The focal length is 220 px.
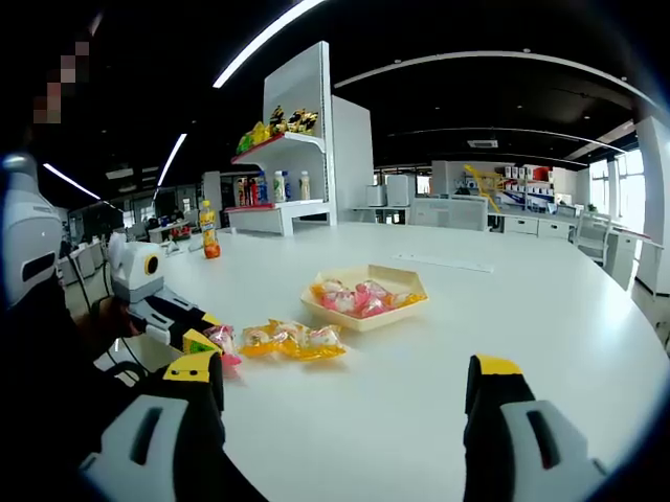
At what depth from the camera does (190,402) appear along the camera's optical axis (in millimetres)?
49

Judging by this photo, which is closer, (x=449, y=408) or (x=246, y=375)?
(x=449, y=408)

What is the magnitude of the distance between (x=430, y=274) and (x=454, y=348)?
0.873 ft

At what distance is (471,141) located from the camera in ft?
15.928

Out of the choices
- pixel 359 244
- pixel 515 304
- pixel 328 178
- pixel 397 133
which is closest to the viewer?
pixel 515 304

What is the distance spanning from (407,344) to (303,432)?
16.8 cm

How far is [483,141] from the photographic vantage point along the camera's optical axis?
4.698 metres

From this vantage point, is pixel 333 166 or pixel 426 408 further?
pixel 333 166

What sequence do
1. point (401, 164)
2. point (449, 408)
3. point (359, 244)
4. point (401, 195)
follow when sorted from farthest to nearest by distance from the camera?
1. point (401, 164)
2. point (401, 195)
3. point (359, 244)
4. point (449, 408)

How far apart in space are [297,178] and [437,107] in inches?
146.00

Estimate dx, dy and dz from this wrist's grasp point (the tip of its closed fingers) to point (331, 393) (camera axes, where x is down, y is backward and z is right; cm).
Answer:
(8.6, -6.0, -2.4)

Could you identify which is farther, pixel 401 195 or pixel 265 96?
pixel 401 195

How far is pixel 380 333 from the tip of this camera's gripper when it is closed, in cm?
17.4

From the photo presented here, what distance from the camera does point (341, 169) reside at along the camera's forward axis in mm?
2984

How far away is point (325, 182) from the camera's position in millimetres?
1250

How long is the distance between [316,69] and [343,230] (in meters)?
1.106

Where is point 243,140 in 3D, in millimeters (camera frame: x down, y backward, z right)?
(-777, -1281, -703)

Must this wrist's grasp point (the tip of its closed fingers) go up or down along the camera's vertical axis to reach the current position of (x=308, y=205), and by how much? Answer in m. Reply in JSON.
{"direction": "up", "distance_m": 0.306}

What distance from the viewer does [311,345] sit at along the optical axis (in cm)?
24.3

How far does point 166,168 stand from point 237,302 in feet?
22.438

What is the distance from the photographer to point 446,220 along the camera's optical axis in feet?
3.689

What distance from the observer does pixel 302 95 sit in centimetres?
119.6

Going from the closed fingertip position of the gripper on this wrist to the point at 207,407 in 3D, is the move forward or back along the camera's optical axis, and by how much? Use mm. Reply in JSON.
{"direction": "back", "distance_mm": 77}

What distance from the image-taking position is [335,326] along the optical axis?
0.900 ft

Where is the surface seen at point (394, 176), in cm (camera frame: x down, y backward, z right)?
(-92.7, -254.0, 61.0)

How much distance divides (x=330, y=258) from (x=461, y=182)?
7.139 m

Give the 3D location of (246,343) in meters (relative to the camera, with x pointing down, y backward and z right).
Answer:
(0.115, -0.240, -0.122)
